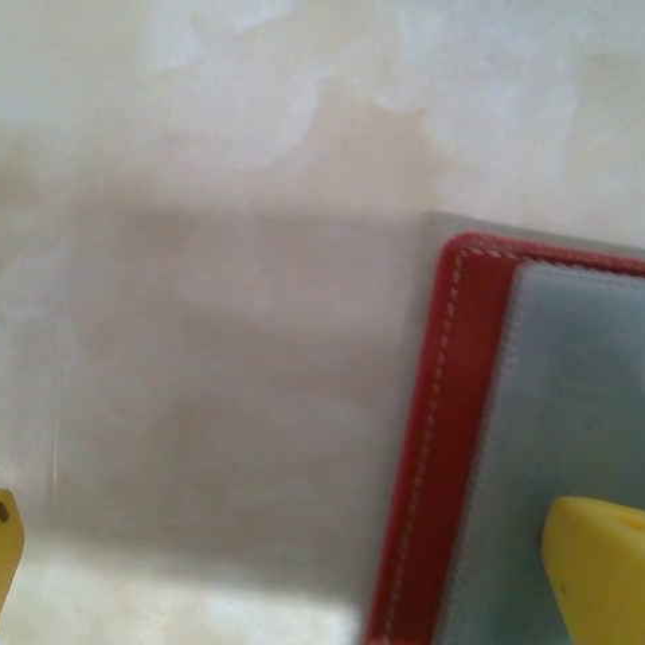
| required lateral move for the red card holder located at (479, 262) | Right. |
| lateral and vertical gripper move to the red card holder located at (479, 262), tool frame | 0.037 metres right, 0.039 metres up. |
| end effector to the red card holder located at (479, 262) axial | 0.026 metres. |
